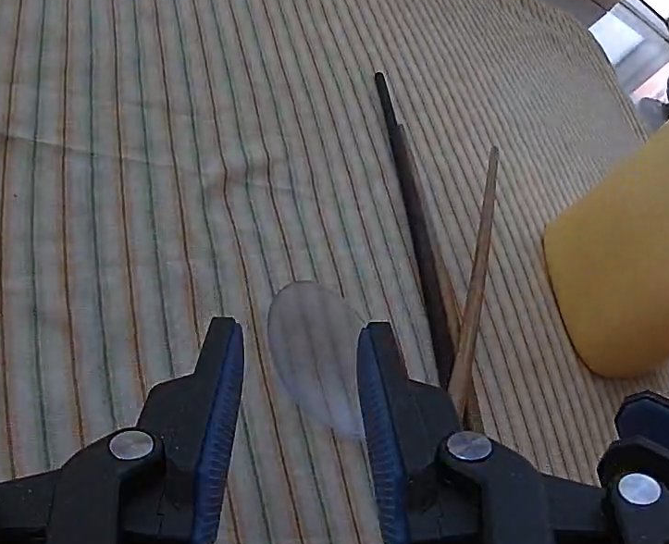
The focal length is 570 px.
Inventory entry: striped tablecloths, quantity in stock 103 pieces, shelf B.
Operator: The spot at pixel (x=589, y=401) closer than 200 millimeters to the lens?
Robot: nope
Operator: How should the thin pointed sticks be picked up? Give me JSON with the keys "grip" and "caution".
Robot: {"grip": "pinch one stick gently near its middle, with the jaws across its length", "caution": "they lie close together, so avoid catching or rolling the others"}
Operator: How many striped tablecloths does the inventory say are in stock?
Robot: The inventory lists 103 pieces in stock.
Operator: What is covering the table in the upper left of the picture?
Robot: A striped cloth
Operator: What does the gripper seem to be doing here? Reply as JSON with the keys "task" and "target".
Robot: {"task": "positioning its open jaws around an item, perhaps to pick it up", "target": "clear, rounded see-through object"}
